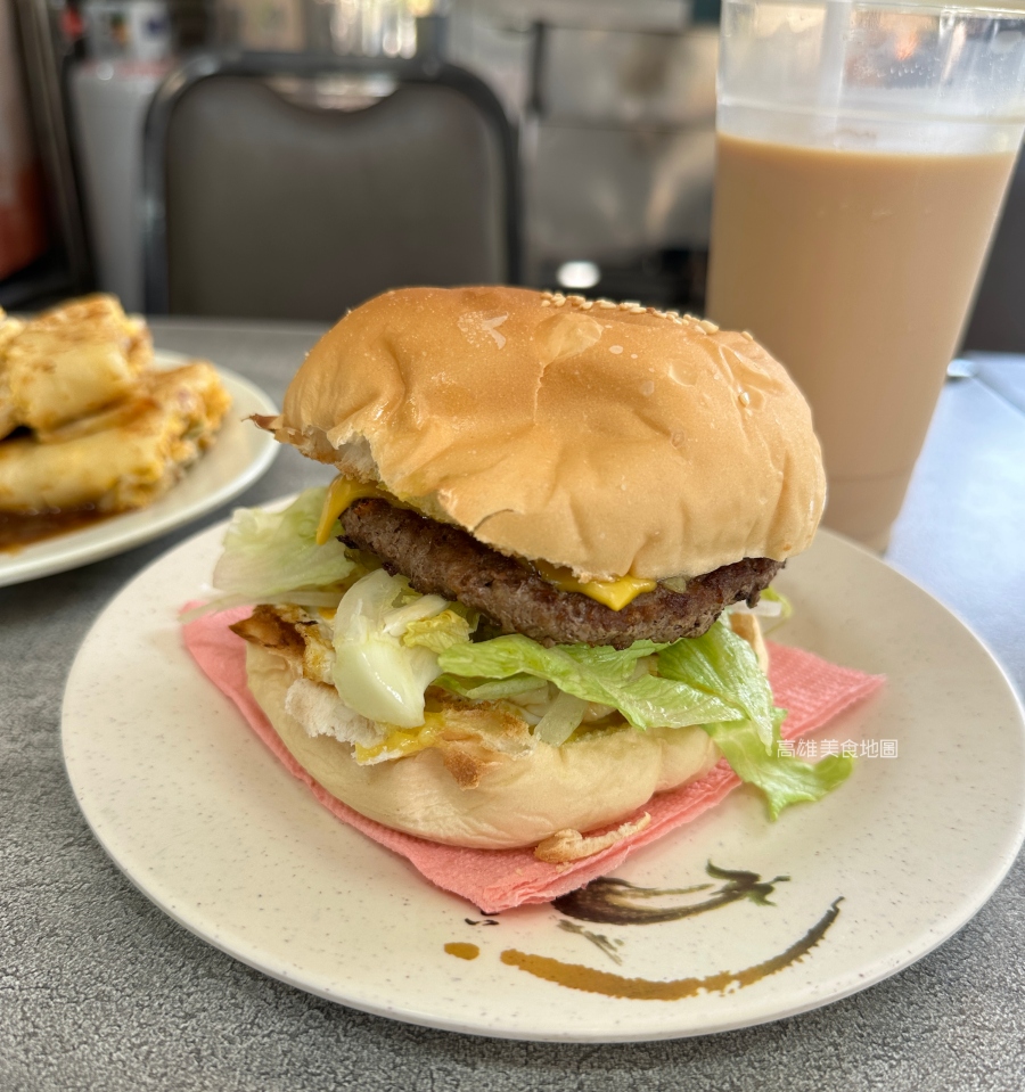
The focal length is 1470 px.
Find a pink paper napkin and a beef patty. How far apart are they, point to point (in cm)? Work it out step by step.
Pink paper napkin: pixel (525, 869), depth ≈ 29.0 cm
Beef patty: pixel (532, 593), depth ≈ 29.7 cm
Gap in the image plane ≈ 5.4 cm
Depth gap = 29.7 - 29.0 = 0.7 cm
Straight-line distance = sqrt(gap in the image plane^2 + depth gap^2) = sqrt(5.4^2 + 0.7^2) = 5.4 cm
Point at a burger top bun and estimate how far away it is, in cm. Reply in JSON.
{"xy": [567, 428], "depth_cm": 29.3}
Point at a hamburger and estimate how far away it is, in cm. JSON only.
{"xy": [529, 565], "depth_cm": 29.9}
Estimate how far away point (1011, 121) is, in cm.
38.0
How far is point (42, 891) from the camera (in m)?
0.282
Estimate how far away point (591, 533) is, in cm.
28.4
